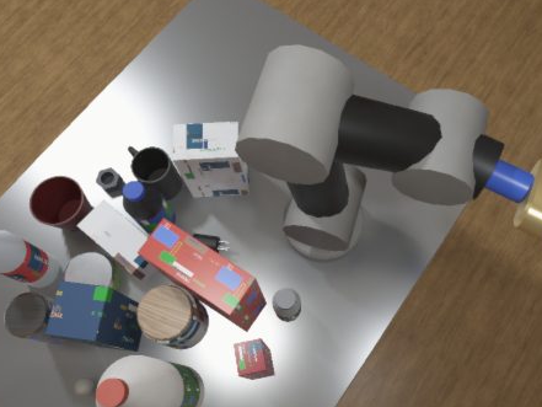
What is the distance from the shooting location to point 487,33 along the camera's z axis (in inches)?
76.08

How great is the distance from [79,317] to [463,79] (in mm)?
1593

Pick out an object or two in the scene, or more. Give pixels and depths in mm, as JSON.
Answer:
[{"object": "box", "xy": [210, 159], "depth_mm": 835}, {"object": "bottle", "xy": [286, 304], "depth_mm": 817}, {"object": "mug", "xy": [154, 169], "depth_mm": 998}]

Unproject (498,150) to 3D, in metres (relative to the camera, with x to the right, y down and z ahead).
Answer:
(0.285, -0.066, 0.652)

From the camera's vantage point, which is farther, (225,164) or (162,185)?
(162,185)

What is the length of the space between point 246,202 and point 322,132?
1.418ft

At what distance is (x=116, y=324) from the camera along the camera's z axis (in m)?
0.79

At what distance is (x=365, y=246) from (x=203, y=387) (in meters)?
0.36

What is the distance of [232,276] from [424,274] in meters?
1.08

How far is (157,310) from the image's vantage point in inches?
31.04

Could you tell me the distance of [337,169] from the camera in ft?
2.26

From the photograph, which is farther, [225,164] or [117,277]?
[117,277]

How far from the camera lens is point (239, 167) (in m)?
0.87

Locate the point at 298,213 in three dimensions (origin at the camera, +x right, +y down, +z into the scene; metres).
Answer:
(0.041, 0.015, 0.808)

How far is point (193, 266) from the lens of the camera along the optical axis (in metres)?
0.72

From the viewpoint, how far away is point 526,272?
1.63 meters

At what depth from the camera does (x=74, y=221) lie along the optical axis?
0.92 meters
